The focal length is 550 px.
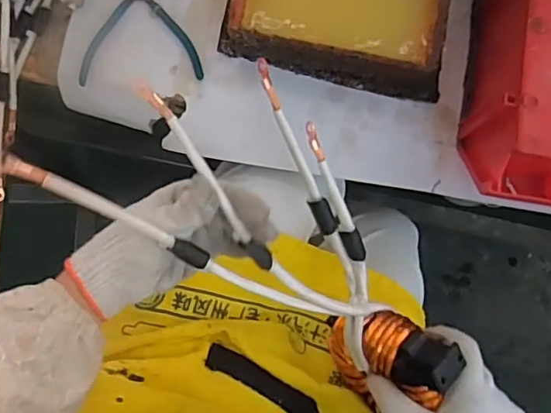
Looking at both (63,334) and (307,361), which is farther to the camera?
(307,361)

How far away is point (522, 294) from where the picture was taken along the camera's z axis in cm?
136.6

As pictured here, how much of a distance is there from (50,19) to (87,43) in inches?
2.81

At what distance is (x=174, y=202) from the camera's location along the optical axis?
0.41m

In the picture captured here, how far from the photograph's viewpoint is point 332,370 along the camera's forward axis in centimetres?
56.7

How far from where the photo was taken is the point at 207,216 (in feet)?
1.32

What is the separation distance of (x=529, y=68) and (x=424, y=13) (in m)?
0.12

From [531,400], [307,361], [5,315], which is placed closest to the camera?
[5,315]

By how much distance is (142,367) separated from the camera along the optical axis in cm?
50.0

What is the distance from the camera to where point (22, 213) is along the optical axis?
112.8cm

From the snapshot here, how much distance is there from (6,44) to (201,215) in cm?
34.4

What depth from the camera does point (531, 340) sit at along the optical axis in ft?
4.49

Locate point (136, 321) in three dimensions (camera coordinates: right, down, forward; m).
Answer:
(-0.131, 0.107, 0.526)

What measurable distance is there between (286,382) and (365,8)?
37.2 centimetres

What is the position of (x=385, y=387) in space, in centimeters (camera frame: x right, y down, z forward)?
(8.8, 14.6, 47.8)

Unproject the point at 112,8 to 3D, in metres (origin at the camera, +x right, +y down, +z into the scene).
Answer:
(-0.176, -0.214, 0.567)

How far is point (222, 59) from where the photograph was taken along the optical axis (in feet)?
1.87

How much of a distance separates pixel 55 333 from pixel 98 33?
32.4cm

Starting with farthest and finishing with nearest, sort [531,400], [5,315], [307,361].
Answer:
[531,400], [307,361], [5,315]

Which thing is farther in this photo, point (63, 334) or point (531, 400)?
point (531, 400)

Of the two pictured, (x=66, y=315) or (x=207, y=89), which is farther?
(x=207, y=89)

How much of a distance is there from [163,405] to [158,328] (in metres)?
0.07

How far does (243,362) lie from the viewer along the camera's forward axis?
1.732 ft
